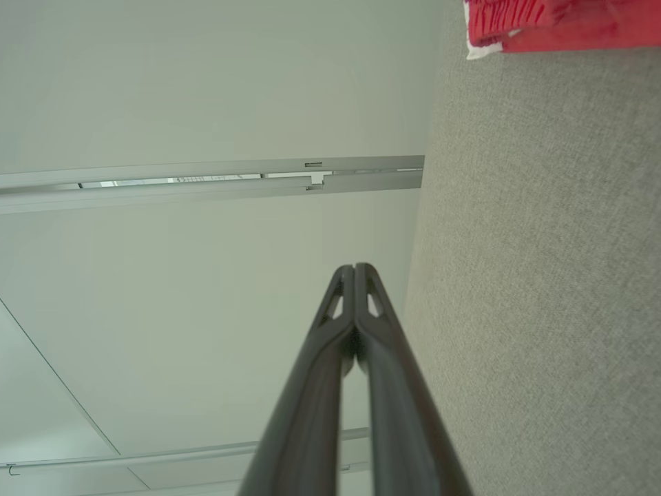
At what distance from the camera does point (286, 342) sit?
35.89 inches

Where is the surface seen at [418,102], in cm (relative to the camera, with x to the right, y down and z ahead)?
(16.5, -26.8, 61.6)

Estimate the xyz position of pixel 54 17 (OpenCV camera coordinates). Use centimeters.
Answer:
(-42.1, -35.2, 50.7)

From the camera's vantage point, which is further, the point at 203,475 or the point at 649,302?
the point at 203,475

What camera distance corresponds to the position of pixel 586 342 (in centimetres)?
15.8

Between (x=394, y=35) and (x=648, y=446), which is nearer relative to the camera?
(x=648, y=446)

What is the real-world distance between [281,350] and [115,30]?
2.521 ft

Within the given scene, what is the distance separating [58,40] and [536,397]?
0.763m

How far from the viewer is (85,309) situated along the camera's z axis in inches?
31.22

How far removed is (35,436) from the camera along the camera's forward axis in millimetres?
1028

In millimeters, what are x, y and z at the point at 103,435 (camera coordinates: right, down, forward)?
(-711, 590, 1059)

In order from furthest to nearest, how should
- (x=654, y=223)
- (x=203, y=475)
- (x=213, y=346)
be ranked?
(x=203, y=475)
(x=213, y=346)
(x=654, y=223)

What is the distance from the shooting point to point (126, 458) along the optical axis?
1.137 m

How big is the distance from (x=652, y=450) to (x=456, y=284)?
176 millimetres

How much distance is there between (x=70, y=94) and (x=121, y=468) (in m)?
1.218

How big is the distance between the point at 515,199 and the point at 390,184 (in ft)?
1.636

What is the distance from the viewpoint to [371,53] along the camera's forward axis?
0.566 m

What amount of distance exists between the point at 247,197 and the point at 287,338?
0.412 meters

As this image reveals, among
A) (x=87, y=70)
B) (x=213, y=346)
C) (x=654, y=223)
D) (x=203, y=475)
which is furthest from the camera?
(x=203, y=475)

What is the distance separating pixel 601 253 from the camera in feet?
0.481

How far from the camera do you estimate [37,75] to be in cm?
54.5

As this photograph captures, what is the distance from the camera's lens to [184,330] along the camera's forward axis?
85.6 cm
